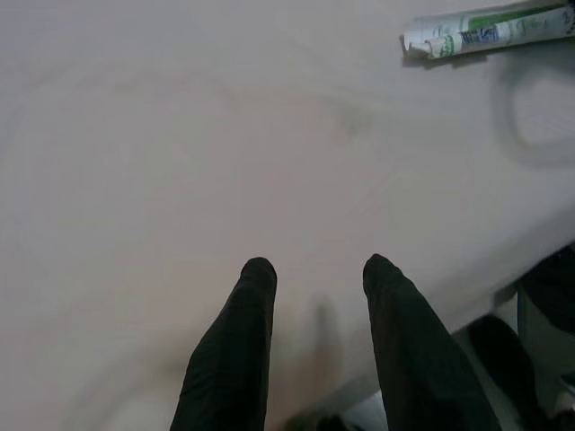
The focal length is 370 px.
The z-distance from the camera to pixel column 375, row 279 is 9.3 cm.
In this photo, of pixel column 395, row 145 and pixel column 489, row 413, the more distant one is pixel column 395, row 145.
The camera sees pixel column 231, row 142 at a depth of 23.1 cm.
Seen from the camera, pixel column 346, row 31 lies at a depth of 25.8 cm.
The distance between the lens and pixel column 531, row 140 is 21.1 cm.
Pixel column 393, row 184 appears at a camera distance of 20.9 cm.
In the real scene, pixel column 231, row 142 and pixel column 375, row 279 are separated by 16.3 cm, point to point.
